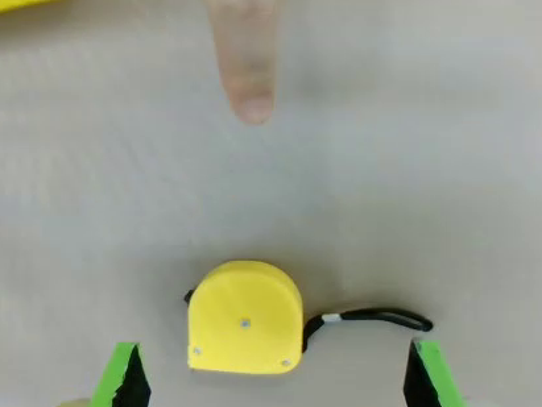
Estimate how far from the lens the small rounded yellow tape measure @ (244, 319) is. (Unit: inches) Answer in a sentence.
It's about 9.1 inches away.

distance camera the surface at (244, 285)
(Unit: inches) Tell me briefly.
9.0 inches or so.

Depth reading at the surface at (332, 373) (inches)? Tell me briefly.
10.0 inches from the camera.

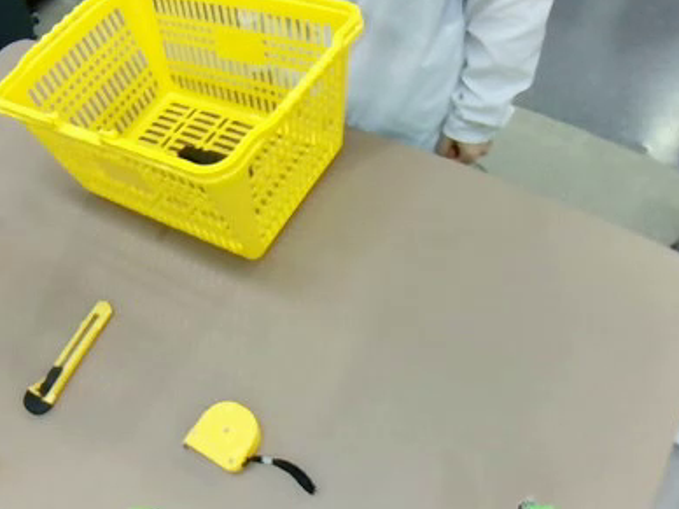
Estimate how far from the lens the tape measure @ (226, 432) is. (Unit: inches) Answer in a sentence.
It's about 21.7 inches away.

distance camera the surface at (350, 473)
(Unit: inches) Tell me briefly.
21.3 inches or so.

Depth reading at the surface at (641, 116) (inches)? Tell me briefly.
78.0 inches from the camera.

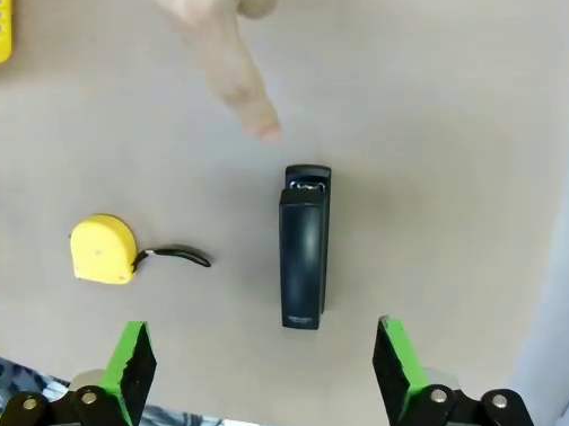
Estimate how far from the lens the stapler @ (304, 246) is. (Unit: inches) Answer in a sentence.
It's about 10.1 inches away.

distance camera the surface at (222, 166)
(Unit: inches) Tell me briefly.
11.8 inches or so.

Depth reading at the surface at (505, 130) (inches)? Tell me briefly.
10.3 inches from the camera.

